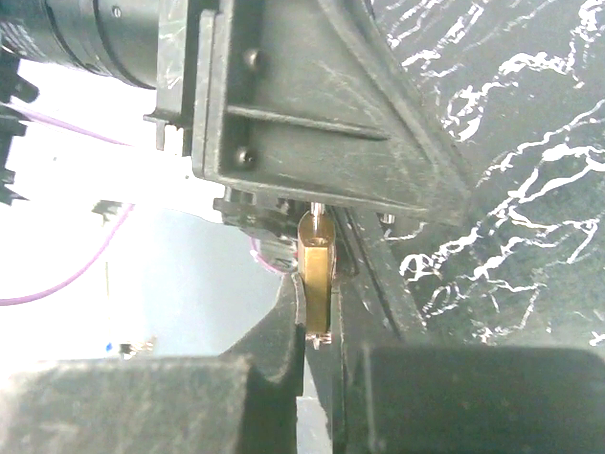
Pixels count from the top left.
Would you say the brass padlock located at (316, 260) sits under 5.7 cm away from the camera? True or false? false
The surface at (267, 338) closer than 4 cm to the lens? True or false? false
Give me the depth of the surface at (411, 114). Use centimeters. roughly 12.2 cm
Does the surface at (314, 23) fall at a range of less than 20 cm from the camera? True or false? true
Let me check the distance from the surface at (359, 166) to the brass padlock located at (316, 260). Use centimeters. roughly 3.3 cm
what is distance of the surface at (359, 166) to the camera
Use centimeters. roughly 13.2 cm
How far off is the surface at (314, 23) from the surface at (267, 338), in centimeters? roughly 9.3 cm
